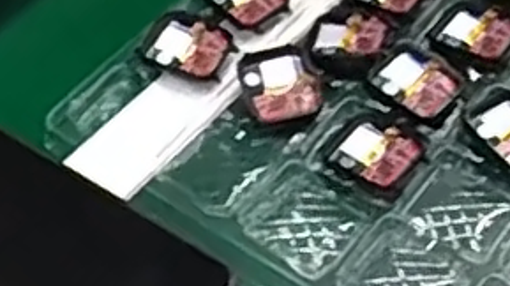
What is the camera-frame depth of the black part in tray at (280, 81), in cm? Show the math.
Edges: (239, 85), (322, 85)
True size parallel to the image plane ≈ 4.2 cm
Size in pixels = 322 − 239 = 83 px
Focal length ≈ 1030 px
Depth = focal length × true size ÷ size in pixels = 1030 × 4.2 ÷ 83 = 52.1 cm
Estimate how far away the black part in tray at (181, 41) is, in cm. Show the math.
Edges: (152, 27), (222, 67)
True size parallel to the image plane ≈ 4.2 cm
Size in pixels = √((222 − 152)² + (67 − 27)²) = 81 px
Depth = focal length × true size ÷ size in pixels = 1030 × 4.2 ÷ 81 = 53.4 cm
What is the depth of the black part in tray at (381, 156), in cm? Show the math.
Edges: (403, 122), (357, 184)
True size parallel to the image plane ≈ 3.7 cm
Size in pixels = √((403 − 357)² + (184 − 122)²) = 77 px
Depth = focal length × true size ÷ size in pixels = 1030 × 3.7 ÷ 77 = 49.5 cm
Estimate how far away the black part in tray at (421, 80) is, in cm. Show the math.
Edges: (380, 62), (454, 107)
True size parallel to the image plane ≈ 4.3 cm
Size in pixels = √((454 − 380)² + (107 − 62)²) = 87 px
Depth = focal length × true size ÷ size in pixels = 1030 × 4.3 ÷ 87 = 50.9 cm
